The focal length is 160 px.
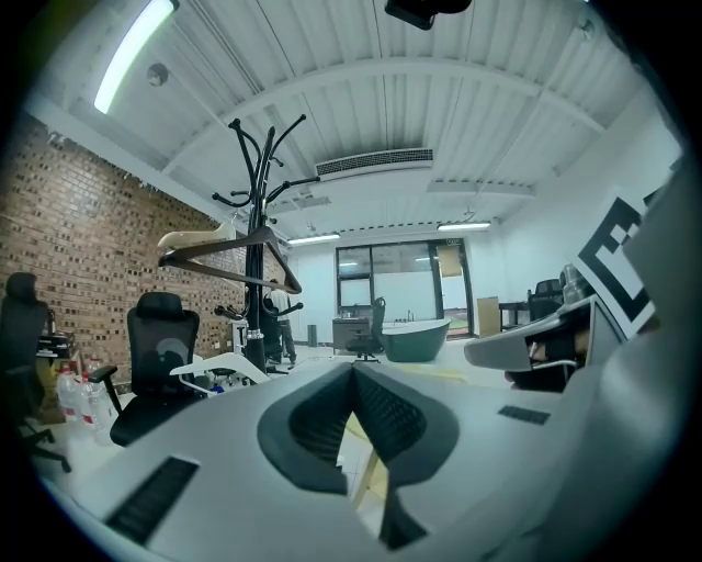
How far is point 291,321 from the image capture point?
5.22m

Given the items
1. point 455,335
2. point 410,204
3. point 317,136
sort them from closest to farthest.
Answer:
point 317,136
point 410,204
point 455,335

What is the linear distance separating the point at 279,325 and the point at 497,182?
5.38 metres

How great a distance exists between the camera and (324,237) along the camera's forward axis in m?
4.27

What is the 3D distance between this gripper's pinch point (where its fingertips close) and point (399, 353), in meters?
3.63

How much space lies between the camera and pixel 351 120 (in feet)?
5.54

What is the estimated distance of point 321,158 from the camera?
231.2 centimetres

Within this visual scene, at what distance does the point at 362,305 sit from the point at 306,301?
184.6 cm

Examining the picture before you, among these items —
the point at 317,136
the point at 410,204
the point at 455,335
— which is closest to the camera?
the point at 317,136

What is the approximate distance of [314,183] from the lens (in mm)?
2512

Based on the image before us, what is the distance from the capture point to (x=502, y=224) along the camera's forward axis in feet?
12.63

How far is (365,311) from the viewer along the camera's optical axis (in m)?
5.14

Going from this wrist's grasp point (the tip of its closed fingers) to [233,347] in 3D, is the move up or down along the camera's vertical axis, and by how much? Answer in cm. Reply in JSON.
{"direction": "down", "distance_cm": 157.2}

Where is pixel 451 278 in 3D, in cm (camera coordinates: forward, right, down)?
(476.8, 304.2, 17.1)

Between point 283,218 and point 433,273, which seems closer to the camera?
point 283,218

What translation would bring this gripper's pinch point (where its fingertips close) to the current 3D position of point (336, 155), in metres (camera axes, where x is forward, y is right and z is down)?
(2.156, -0.298, -1.899)

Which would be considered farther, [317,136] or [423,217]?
[423,217]

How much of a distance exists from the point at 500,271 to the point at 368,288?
4207 mm

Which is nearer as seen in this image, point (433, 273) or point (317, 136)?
point (317, 136)

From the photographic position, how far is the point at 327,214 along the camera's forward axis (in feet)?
13.02

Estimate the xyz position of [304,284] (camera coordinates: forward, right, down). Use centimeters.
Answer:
(540.8, -169.1, 40.3)

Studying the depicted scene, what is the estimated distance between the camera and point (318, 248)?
559.3 centimetres

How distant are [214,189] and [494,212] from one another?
6.81m

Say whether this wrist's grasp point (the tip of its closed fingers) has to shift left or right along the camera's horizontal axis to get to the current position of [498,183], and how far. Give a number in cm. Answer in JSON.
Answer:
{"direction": "right", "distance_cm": 308.8}

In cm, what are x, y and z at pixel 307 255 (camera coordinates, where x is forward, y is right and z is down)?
(559.9, -163.3, -61.6)

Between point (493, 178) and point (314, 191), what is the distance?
354.3cm

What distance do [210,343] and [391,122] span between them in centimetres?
470.8
